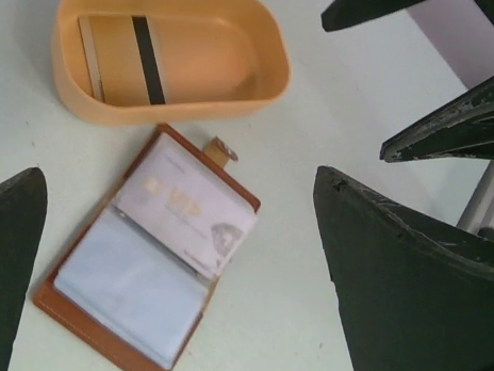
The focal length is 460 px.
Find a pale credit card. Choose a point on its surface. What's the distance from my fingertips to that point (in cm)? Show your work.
Where the fingertips would meet: at (179, 176), depth ~ 14.9 cm
Pale credit card: at (177, 199), depth ~ 32.6 cm
Ahead = object depth - fingertip depth = 32.6 - 14.9 = 17.7 cm
Right of the fingertips ~ -0.3 cm
Down from the fingertips ~ 3.8 cm
Distance = sqrt(ahead**2 + right**2 + down**2) = sqrt(17.7**2 + (-0.3)**2 + 3.8**2) = 18.1 cm
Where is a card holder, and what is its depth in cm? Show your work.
Location: (120, 275)
Edges: (99, 205), (214, 288)
Apparent size = sqrt((214 - 99)**2 + (288 - 205)**2) = 142 px
Actual size ~ 10.1 cm
Depth = focal length * actual size / apparent size = 460 * 10.1 / 142 = 32.7 cm
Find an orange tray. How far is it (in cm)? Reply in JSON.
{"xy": [224, 59], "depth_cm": 40.7}
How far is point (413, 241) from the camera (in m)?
0.086
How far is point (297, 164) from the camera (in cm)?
40.9
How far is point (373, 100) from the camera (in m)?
0.483
